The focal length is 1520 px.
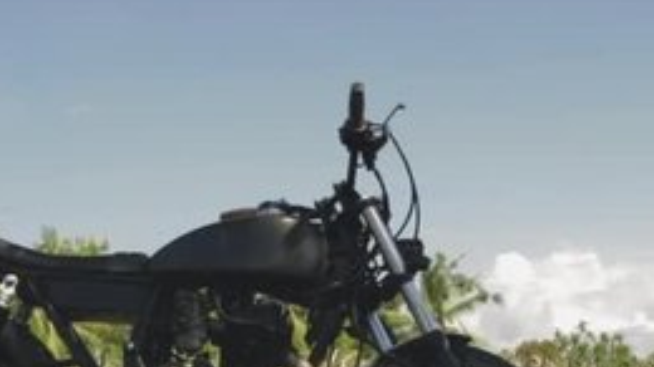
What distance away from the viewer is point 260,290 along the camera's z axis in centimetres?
490

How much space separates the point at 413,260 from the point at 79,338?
44.8 inches

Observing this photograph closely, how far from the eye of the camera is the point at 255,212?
16.1 ft

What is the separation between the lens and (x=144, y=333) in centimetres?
491

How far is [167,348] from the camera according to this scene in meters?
4.92

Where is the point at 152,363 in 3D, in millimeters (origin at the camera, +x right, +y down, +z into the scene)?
(-569, 585, 4919)

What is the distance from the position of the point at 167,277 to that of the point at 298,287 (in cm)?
42

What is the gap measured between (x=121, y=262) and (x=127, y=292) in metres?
0.10

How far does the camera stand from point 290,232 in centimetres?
485

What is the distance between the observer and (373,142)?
5.05m

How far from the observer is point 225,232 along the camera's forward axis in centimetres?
486

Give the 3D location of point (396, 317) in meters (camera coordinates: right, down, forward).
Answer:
(0.28, 0.55, 6.23)

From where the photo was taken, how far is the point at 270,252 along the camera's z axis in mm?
4803

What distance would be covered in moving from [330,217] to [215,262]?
1.45 ft

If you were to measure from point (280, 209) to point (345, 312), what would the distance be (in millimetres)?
403

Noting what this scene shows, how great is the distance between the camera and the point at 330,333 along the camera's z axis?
4.94 metres

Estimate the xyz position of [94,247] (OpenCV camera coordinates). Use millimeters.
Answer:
(-3154, 870, 20584)

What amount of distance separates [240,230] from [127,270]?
0.41 m
